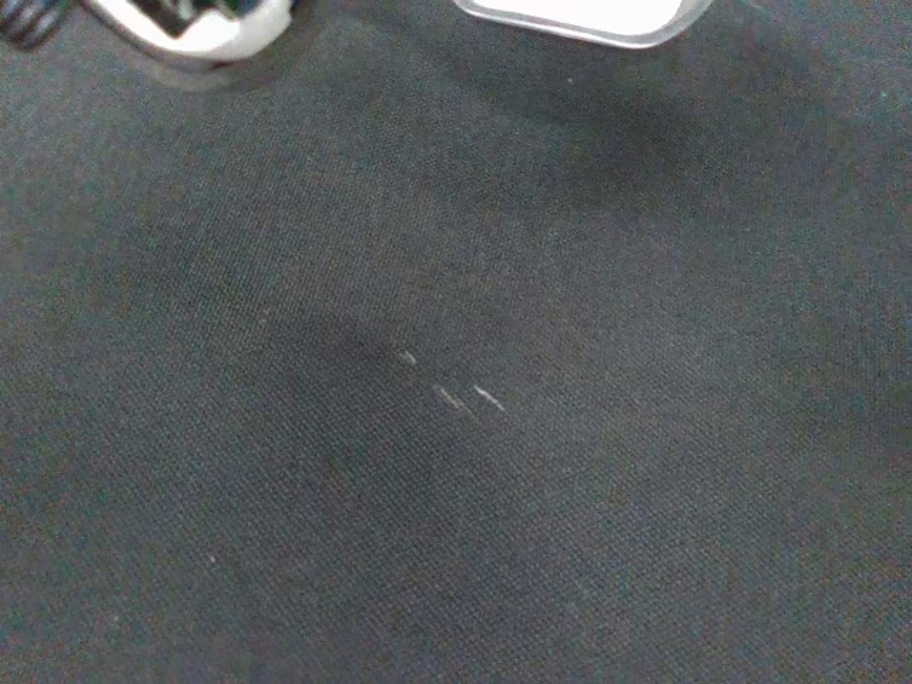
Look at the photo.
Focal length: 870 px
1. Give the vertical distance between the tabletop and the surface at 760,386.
approx. 0 centimeters
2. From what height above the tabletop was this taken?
approx. 13 centimeters
